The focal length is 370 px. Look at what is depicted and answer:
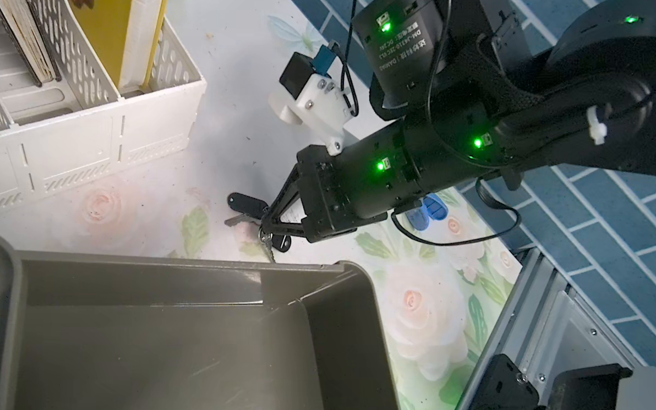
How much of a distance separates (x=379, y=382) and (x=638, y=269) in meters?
0.573

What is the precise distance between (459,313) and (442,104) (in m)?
0.329

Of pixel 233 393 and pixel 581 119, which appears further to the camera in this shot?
pixel 581 119

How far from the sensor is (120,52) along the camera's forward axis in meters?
0.328

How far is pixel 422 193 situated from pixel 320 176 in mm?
73

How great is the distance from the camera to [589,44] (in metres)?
0.213

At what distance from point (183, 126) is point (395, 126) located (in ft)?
0.659

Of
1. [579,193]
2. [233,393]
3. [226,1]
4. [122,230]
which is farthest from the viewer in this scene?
[579,193]

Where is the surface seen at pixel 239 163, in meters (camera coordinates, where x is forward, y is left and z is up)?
(0.422, 0.105, 0.043)

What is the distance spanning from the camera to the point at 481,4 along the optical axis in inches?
8.65

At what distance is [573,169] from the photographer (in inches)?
23.09

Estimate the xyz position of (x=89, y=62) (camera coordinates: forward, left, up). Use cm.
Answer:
(28.9, 20.0, 11.3)

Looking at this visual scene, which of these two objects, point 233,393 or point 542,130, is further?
point 542,130

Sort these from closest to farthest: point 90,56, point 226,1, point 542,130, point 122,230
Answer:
point 542,130 → point 90,56 → point 122,230 → point 226,1

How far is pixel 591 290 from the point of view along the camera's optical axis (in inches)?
25.51

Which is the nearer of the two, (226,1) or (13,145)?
(13,145)

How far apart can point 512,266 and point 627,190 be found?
5.85 inches

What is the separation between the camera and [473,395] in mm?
458

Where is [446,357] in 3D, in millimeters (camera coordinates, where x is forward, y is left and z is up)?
(464, -134, -173)

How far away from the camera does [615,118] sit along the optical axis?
7.91 inches

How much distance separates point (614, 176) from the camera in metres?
0.568

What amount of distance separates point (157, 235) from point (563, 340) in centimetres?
57.3

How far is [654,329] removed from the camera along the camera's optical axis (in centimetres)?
62.8
